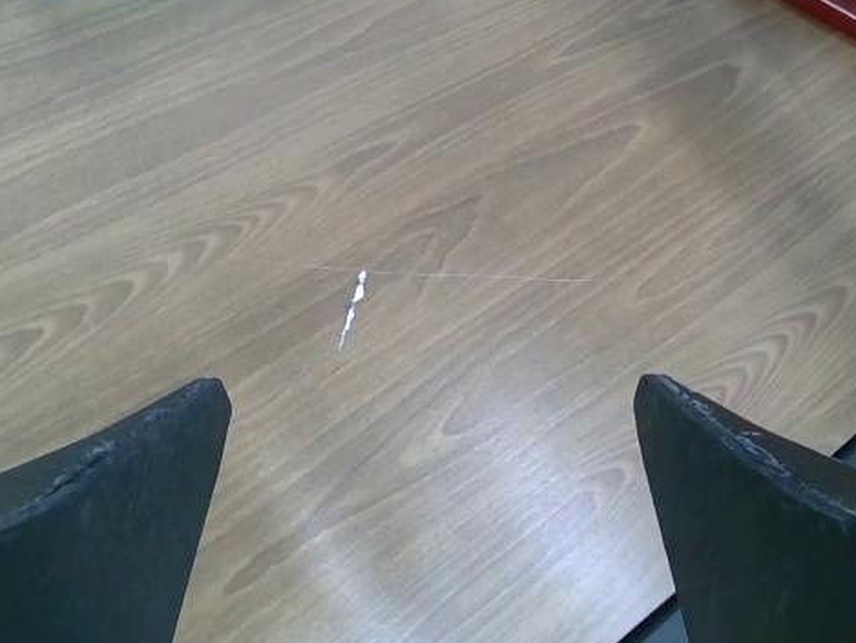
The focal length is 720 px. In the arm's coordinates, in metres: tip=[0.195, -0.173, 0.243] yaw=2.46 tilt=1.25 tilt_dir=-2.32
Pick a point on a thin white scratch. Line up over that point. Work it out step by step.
Thin white scratch: pixel (360, 293)
Where the gripper would land: (347, 507)
Error right in the picture ≈ 0.003 m
Error up in the picture ≈ 0.120 m
Picture right, in the arm's axes = (cos(yaw), sin(yaw)) = (cos(2.46), sin(2.46)) = (-0.777, 0.630)
Picture up, in the arm's axes = (-sin(yaw), cos(yaw)) = (-0.630, -0.777)
Move = error right · picture right + error up · picture up = 0.003 · (-0.777, 0.630) + 0.120 · (-0.630, -0.777) = (-0.078, -0.091) m
Goal = tip + move = (0.195, -0.173) + (-0.078, -0.091) = (0.117, -0.264) m
Length of the move = √((-0.078)² + (-0.091)²) = 0.120 m
Lined up to begin with (within 0.02 m)? 0.120 ≥ 0.02, so no
